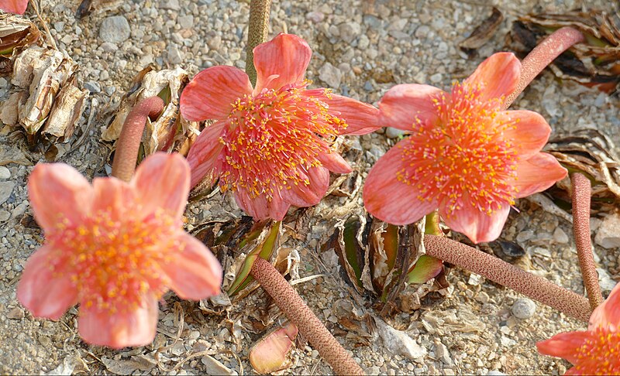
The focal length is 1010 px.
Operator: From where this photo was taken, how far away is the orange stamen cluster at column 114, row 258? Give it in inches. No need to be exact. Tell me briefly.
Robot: Roughly 13 inches from the viewpoint.
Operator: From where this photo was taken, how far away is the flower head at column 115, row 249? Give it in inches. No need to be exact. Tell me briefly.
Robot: Roughly 13 inches from the viewpoint.
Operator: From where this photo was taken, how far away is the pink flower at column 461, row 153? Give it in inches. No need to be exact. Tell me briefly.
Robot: Roughly 15 inches from the viewpoint.
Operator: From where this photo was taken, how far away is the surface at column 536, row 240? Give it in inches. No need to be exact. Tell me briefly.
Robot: Roughly 18 inches from the viewpoint.
